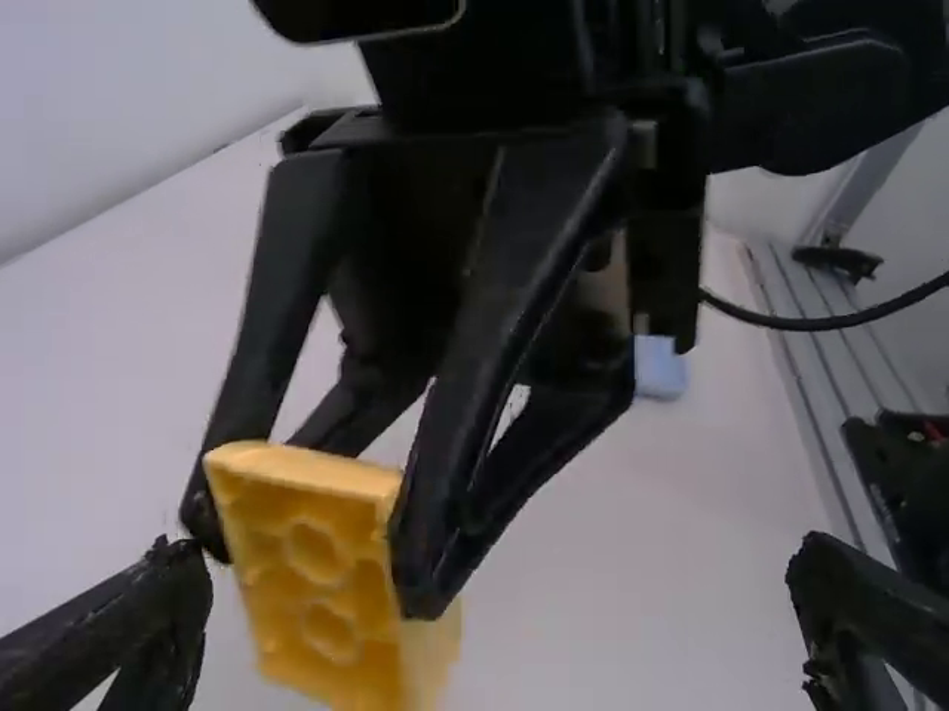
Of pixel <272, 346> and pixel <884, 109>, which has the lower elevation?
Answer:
pixel <272, 346>
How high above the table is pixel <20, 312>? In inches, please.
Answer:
approximately 0.0 in
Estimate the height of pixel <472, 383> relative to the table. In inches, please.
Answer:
approximately 9.8 in
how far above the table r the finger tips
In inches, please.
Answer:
approximately 8.7 in
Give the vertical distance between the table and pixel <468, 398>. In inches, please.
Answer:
approximately 9.8 in
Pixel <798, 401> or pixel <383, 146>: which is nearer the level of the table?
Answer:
pixel <798, 401>
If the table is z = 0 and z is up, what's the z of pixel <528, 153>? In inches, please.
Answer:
approximately 10.6 in
